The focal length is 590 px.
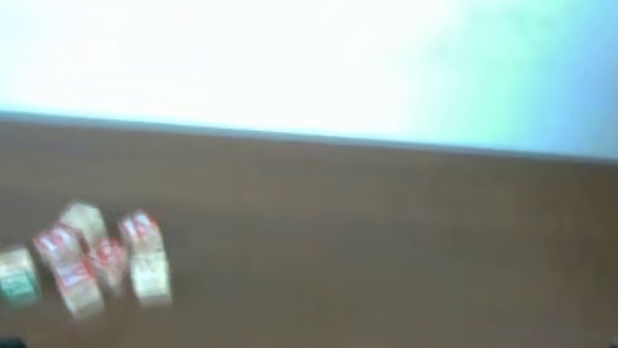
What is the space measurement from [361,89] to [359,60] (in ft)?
0.134

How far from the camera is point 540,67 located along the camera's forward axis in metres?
0.708

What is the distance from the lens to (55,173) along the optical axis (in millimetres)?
719

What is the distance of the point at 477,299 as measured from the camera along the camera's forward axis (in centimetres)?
59.4

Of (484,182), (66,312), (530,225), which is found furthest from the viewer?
(484,182)

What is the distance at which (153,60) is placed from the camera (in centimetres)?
74.2

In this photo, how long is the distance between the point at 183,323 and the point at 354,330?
16.0 cm

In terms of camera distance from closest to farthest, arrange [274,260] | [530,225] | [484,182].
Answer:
1. [274,260]
2. [530,225]
3. [484,182]

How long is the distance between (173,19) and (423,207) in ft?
1.232

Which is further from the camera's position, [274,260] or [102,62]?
[102,62]

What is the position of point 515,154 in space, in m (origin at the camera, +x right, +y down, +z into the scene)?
(0.279, -0.026, 0.791)

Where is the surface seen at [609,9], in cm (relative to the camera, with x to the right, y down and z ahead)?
(34.2, -18.6, 65.5)

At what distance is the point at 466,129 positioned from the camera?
2.535 ft

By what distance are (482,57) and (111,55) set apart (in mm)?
463

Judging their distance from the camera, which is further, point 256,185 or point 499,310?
point 256,185

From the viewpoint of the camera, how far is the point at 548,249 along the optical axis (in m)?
0.654

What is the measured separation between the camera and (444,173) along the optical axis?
75.2 centimetres

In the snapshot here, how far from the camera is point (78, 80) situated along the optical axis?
770 millimetres

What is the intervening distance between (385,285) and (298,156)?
231mm

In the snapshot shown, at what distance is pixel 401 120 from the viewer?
2.533ft

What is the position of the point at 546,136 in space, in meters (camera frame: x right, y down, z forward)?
(0.314, -0.049, 0.772)

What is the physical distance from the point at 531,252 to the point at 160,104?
49.8 cm
